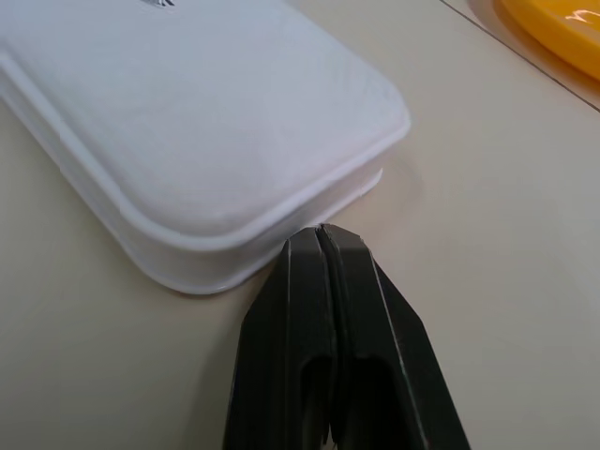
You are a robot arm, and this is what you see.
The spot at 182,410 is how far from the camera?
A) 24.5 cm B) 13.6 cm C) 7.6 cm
C) 7.6 cm

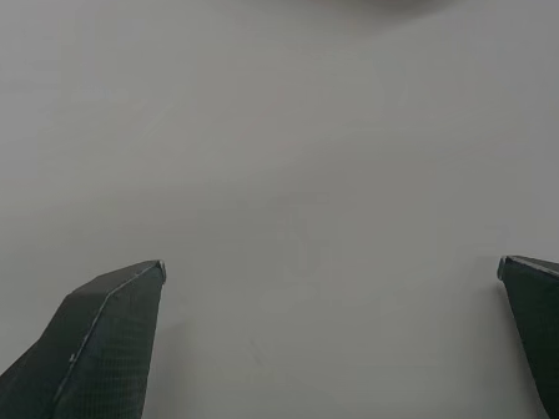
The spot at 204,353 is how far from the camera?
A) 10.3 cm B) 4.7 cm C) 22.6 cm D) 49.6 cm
A) 10.3 cm

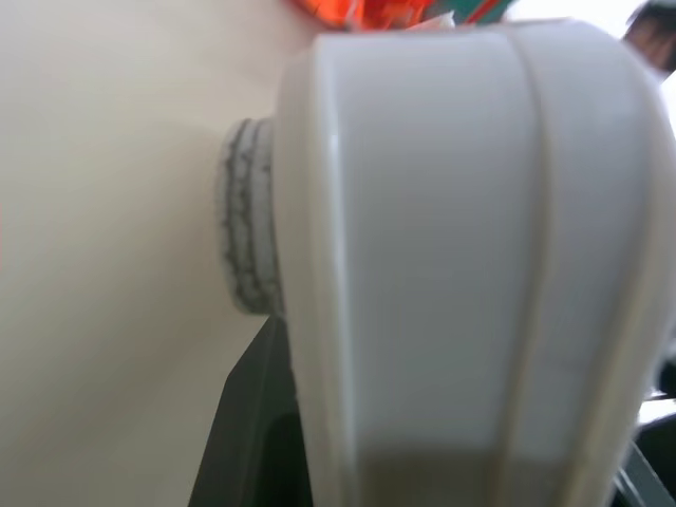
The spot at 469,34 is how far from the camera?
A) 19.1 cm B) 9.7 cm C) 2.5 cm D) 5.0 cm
D) 5.0 cm

